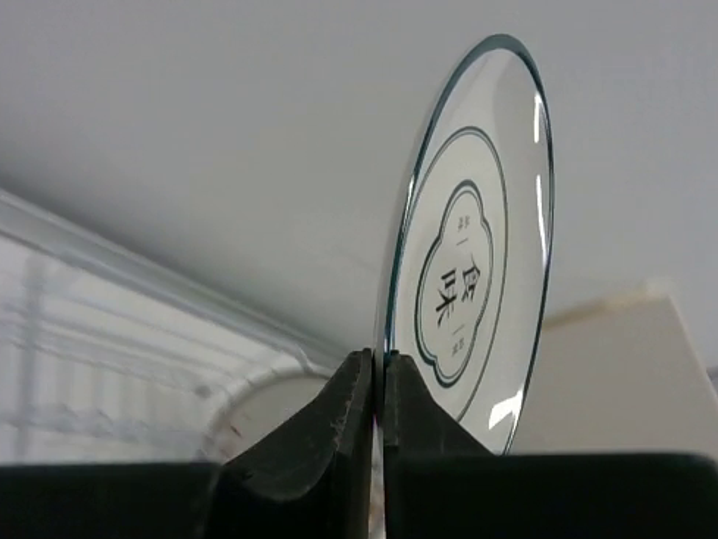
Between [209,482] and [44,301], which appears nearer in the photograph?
[209,482]

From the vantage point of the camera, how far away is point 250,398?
56.7 cm

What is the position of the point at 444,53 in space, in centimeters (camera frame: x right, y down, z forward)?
(7.2, -18.2, 48.6)

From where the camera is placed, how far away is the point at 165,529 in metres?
0.03

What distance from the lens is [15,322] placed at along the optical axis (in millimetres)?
470

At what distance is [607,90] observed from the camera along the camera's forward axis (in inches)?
22.34

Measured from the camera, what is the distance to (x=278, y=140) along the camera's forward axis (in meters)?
0.54

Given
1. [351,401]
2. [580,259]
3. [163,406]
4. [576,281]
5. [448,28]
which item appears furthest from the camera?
[576,281]

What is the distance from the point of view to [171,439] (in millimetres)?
564

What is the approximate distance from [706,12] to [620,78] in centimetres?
8.9

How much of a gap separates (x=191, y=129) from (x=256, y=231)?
6.70 inches

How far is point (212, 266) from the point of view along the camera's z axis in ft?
2.32

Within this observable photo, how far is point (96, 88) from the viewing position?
0.46 metres

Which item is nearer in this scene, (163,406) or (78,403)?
(78,403)

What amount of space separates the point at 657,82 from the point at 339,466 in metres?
0.63

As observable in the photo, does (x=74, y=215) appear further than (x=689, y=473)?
Yes

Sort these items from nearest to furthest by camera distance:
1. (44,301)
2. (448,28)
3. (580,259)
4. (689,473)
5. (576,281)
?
(689,473) → (448,28) → (44,301) → (580,259) → (576,281)

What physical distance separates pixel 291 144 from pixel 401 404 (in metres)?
0.48

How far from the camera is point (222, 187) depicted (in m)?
0.58

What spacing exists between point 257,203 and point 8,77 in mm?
243

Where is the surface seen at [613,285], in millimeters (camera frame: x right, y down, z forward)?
(470, 29, 1028)

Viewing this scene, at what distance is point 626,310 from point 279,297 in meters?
0.69

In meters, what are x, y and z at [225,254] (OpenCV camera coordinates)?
(-0.156, -0.017, 0.691)
